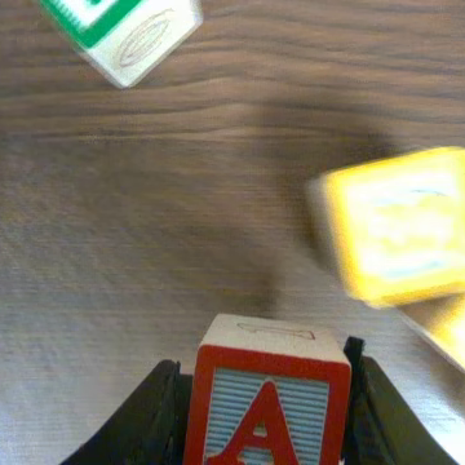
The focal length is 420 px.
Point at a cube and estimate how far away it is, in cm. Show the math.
Position in the image: (401, 207)
Opposite edges: (390, 159), (421, 298)
Apparent size = √((421 - 390)² + (298 - 159)²) = 142 px
Physical size ≈ 3.2 cm
Depth = focal length · physical size / apparent size = 420 · 3.2 / 142 = 9.5 cm
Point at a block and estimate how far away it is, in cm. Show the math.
Position in the image: (271, 381)
Opposite edges: (193, 388), (346, 405)
Apparent size = √((346 - 193)² + (405 - 388)²) = 154 px
Physical size ≈ 2.8 cm
Depth = focal length · physical size / apparent size = 420 · 2.8 / 154 = 7.6 cm
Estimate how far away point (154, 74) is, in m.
0.126
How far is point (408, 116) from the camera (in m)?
0.124
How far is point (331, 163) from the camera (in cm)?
12.5
